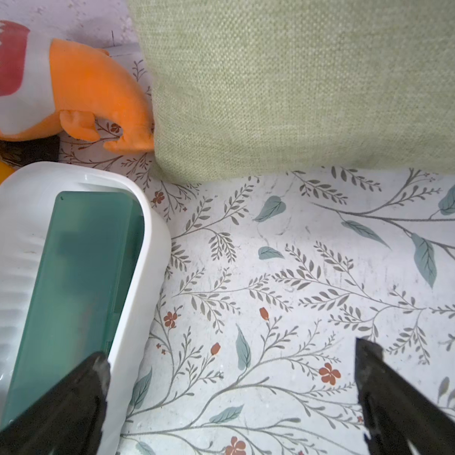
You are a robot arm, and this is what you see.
Q1. To extend this photo's scene beyond the gripper, continuing away from the orange plush, should I add canvas on the left or right edge?
A1. Right.

Q2. From the camera's view, if a tape measure were pulled out from the gripper to reach the orange plush, which way would it extend, left or right?
A2. Left.

